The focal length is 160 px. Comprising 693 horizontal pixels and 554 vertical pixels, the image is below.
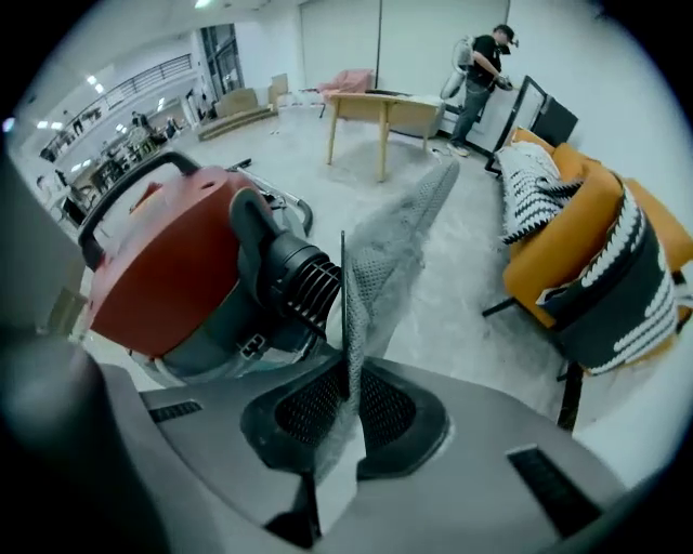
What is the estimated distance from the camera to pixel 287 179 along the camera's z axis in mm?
921

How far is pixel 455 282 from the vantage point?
0.557 metres

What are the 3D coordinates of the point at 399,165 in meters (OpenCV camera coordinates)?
(0.385, -0.833, 1.054)

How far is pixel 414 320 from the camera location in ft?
1.596

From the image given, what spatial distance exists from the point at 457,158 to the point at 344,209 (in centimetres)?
157.5

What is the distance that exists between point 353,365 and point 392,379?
0.094 ft

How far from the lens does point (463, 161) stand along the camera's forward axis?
1.273 meters

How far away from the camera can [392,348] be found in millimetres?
443

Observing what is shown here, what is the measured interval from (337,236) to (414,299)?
0.382m

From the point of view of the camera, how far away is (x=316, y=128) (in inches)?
66.51

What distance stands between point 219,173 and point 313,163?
3.940ft

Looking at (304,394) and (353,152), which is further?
(353,152)

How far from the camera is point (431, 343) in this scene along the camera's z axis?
1.473ft

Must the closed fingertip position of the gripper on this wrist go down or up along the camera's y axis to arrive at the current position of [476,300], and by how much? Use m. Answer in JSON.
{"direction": "down", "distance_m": 0.036}

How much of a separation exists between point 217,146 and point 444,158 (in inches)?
119.86

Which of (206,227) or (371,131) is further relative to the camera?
(371,131)

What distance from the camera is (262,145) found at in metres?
1.379

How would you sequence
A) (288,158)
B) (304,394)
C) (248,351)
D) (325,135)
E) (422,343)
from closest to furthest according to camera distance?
(304,394) → (248,351) → (422,343) → (288,158) → (325,135)

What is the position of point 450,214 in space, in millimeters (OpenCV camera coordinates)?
(560, -335, 770)

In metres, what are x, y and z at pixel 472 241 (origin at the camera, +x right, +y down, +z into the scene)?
(0.607, -0.169, 0.673)

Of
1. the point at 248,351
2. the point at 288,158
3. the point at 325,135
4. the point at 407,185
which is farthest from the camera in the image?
the point at 325,135

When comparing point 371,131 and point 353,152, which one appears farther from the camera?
point 371,131

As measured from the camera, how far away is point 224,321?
10.9 cm

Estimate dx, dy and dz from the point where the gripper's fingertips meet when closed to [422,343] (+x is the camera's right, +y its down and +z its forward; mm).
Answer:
(235, 150, 344)

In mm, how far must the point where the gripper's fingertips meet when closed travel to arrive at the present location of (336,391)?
25

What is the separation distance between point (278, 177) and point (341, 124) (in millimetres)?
1703

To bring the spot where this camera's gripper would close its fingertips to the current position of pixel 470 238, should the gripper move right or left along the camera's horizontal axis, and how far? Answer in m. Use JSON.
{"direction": "right", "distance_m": 0.612}
